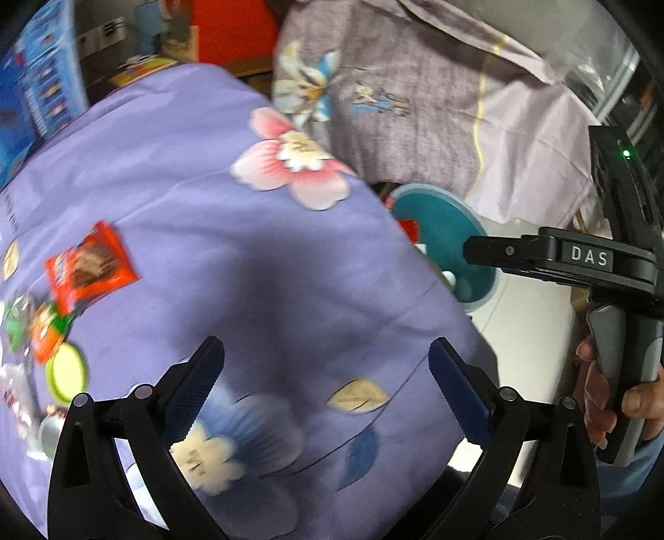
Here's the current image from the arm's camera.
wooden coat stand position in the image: can't see any wooden coat stand
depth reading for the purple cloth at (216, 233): 0.218 metres
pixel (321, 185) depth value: 0.258 metres
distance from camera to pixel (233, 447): 0.146 metres
